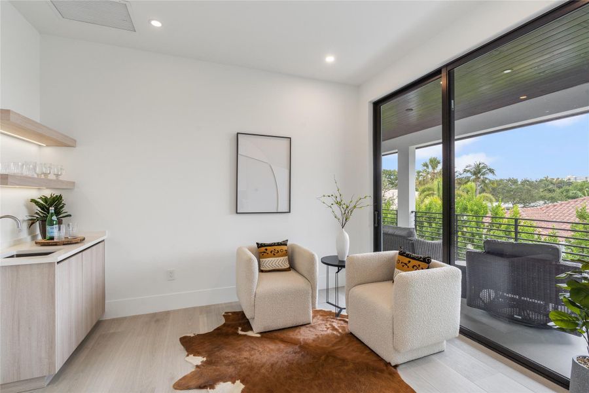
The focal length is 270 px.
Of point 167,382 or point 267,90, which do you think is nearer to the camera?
point 167,382

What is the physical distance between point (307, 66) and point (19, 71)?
2856mm

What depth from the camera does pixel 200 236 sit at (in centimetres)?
323

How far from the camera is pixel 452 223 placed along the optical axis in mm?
2633

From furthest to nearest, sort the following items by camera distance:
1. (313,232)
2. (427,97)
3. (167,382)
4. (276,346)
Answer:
(313,232), (427,97), (276,346), (167,382)

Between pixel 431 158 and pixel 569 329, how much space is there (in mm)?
1777

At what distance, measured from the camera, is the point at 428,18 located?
2.48m

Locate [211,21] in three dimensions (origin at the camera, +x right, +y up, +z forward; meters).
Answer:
(-0.79, 1.65, 2.54)

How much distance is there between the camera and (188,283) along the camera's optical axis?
3.19 meters

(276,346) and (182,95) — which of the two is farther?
(182,95)

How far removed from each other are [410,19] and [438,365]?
2.97 meters

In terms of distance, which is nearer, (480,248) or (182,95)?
(480,248)

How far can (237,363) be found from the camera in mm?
2062

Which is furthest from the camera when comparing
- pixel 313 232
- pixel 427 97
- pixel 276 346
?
pixel 313 232

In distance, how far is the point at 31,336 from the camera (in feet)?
5.87

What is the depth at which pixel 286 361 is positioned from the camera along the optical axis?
2.08 m

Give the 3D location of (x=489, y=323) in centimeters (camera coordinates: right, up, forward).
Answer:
(171, -111, 237)

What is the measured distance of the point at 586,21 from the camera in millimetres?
1779

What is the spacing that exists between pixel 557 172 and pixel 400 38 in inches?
74.4

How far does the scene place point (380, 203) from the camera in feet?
12.2

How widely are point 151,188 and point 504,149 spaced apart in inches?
137

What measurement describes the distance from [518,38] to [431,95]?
2.92 feet

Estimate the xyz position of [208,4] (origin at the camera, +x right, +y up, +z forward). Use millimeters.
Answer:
(-739, 1650, 2314)
